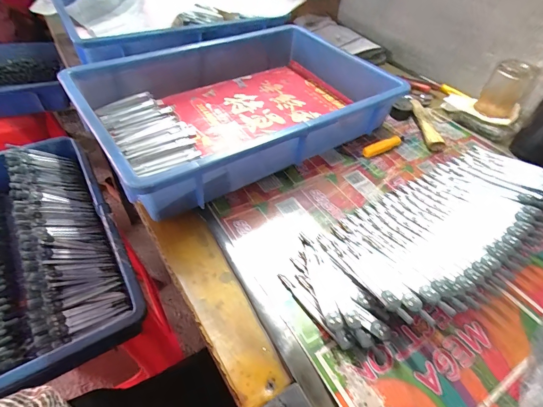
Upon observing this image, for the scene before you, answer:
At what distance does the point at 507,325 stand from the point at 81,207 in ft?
2.045

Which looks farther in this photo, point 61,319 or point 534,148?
point 534,148

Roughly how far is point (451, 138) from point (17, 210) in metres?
0.695

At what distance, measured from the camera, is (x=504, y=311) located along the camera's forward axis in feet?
1.073

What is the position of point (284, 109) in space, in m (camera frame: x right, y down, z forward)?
(0.023, -0.160, 0.554)

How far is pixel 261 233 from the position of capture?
37.5cm

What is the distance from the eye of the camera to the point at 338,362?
28.4 centimetres

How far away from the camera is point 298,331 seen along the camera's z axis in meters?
0.299

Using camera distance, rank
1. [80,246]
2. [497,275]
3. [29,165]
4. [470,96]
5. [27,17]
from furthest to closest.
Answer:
[27,17] > [470,96] > [29,165] > [80,246] > [497,275]

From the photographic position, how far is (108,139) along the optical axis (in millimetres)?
345

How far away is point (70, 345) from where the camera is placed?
370mm

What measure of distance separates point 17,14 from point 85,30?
21.67 inches

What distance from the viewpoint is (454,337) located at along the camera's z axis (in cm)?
30.8

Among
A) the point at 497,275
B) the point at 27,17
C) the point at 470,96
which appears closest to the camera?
the point at 497,275

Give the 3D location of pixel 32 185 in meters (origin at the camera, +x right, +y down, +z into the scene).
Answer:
(-0.394, -0.030, 0.534)

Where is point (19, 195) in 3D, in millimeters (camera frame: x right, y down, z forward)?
(-403, -13, 518)

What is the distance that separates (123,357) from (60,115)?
1.313 metres

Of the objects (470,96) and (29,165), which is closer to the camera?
(29,165)

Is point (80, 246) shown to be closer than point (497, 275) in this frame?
No

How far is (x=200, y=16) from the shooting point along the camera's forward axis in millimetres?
614

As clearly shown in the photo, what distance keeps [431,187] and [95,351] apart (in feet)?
1.583

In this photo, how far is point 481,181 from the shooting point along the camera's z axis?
1.411 feet

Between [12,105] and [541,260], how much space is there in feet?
3.281
